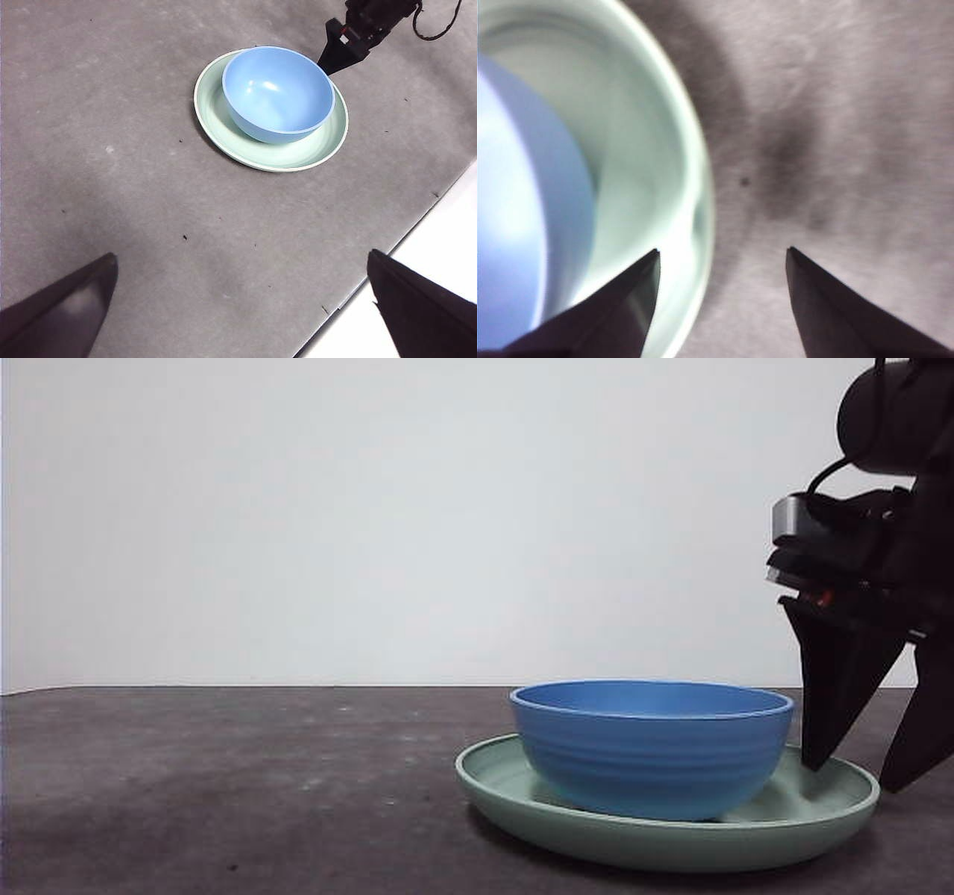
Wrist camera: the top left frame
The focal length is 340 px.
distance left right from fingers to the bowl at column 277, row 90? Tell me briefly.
Should be 4.4 cm to the right.
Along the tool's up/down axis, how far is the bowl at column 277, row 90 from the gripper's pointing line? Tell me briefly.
2.3 cm up relative to the gripper axis.
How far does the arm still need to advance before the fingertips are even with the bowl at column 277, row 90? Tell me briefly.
The bowl at column 277, row 90: 36.7 cm.
